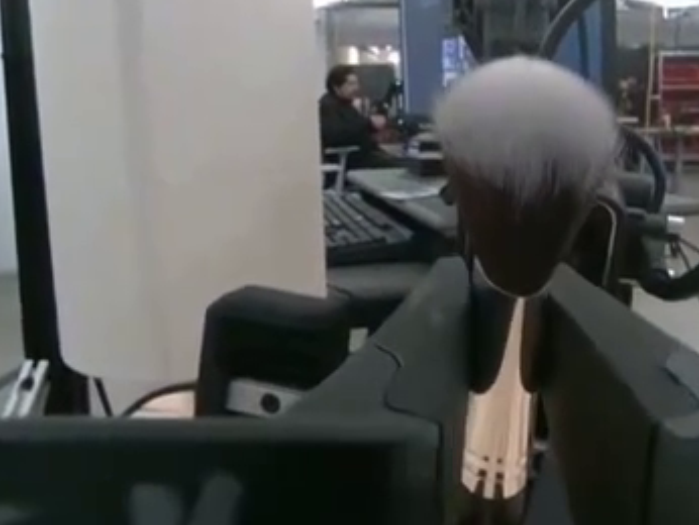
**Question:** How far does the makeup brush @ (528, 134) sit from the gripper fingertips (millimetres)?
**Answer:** 32

